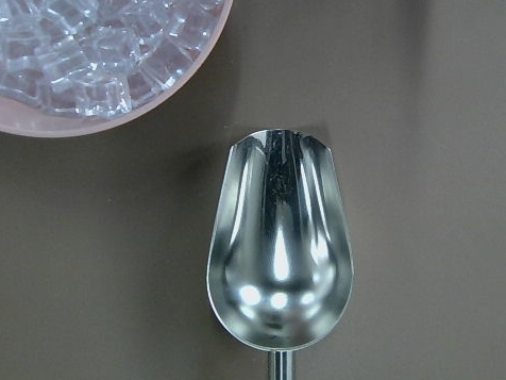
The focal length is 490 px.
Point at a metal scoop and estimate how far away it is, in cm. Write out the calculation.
Pixel: (280, 241)
Edges: (207, 260), (352, 280)
Size in the image = sqrt((352 - 207)**2 + (280 - 260)**2) = 146 px
True size ~ 9.8 cm
Depth = focal length * true size / size in the image = 490 * 9.8 / 146 = 32.9 cm
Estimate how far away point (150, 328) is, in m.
0.365
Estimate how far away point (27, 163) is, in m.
0.351
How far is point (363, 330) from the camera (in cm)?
37.5
